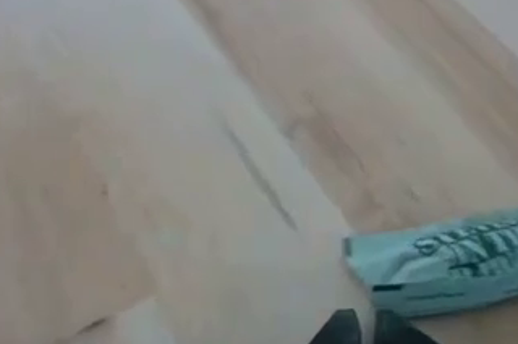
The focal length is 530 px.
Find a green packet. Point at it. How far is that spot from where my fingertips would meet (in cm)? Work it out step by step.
Where the fingertips would meet: at (368, 337), depth ≈ 11.0 cm
Green packet: at (450, 267), depth ≈ 11.0 cm
Forward = object depth − fingertip depth = 11.0 − 11.0 = 0.0 cm
Right of the fingertips ≈ 1.7 cm
Down from the fingertips ≈ -1.5 cm
Straight-line distance = √(forward² + right² + down²) = √(0.0² + 1.7² + (-1.5)²) = 2.3 cm
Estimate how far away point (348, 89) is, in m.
0.146
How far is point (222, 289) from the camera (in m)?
0.116
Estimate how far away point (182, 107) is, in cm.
13.7
